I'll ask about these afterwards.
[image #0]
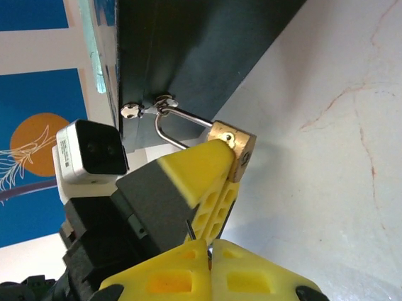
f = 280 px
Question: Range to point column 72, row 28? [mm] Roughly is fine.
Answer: 743

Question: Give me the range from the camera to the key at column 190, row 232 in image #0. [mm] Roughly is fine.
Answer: 142

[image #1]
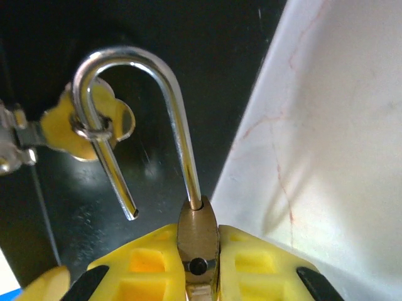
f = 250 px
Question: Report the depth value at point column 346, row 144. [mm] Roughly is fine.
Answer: 64

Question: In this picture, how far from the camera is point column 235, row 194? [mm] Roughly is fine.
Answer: 108

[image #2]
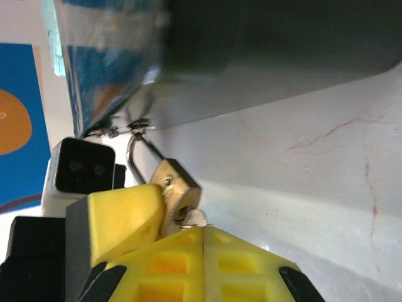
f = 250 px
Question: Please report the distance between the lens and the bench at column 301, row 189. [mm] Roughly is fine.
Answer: 120

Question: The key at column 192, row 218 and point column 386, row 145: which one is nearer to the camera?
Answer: point column 386, row 145

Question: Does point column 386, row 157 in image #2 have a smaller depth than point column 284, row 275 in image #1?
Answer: no

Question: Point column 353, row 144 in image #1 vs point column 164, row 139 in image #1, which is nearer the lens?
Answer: point column 353, row 144 in image #1

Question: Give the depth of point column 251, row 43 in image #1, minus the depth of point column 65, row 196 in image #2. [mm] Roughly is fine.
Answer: -88

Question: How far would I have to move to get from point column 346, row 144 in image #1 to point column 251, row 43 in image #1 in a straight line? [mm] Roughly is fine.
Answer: 43

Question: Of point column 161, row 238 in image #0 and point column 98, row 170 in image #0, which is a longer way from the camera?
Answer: point column 98, row 170 in image #0

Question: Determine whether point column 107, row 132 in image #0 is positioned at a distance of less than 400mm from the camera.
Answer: yes

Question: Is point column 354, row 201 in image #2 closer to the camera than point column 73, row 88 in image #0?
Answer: yes

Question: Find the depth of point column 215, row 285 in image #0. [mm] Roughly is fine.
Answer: 64

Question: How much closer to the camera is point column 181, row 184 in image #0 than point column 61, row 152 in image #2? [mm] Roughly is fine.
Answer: 24

